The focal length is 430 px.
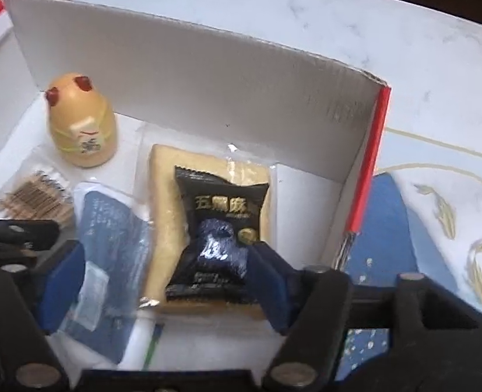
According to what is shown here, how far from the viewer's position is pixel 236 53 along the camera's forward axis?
251 millimetres

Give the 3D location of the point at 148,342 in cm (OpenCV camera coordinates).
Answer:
(-5.3, 8.9, 24.7)

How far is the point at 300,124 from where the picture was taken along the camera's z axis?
283 mm

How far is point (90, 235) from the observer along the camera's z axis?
227 millimetres

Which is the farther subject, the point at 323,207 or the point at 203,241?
the point at 323,207

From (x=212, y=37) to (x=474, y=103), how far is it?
0.274 meters

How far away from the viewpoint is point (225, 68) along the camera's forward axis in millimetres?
265

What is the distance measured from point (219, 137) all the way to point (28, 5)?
0.176 metres

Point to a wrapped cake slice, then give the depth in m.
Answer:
(177, 217), 0.254 m

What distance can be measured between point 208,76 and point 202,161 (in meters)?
0.055

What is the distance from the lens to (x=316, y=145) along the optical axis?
0.294 m

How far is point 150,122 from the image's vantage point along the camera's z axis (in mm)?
340

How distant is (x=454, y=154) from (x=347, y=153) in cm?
12.5

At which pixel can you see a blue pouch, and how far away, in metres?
[107, 247], 0.234 metres

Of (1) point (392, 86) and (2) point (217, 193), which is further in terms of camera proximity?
(1) point (392, 86)

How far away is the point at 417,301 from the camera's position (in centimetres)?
8.6

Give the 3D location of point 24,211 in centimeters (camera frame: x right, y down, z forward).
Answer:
(-13.6, 1.2, 25.0)

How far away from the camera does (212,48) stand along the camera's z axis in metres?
0.255

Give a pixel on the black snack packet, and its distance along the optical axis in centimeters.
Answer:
(218, 235), 23.0 centimeters

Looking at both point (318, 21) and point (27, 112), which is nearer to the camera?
point (27, 112)
